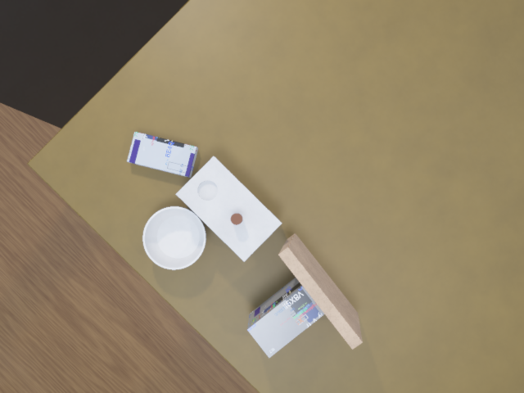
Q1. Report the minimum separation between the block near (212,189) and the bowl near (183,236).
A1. 0.2 in

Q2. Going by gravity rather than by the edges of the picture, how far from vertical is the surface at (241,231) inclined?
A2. 90°

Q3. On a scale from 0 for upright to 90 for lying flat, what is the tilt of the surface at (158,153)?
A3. 90°

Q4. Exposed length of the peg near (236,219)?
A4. 0.8 in

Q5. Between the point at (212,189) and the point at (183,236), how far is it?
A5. 4.2 in

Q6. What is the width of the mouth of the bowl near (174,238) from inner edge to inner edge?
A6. 3.5 in

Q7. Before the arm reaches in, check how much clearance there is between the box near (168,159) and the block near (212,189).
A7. 0.5 in

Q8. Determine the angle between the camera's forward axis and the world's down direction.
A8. 2°

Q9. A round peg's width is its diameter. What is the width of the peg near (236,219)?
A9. 0.6 in

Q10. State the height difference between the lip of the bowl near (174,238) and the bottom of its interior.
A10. 1.2 in

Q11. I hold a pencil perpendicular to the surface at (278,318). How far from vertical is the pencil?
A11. 0°

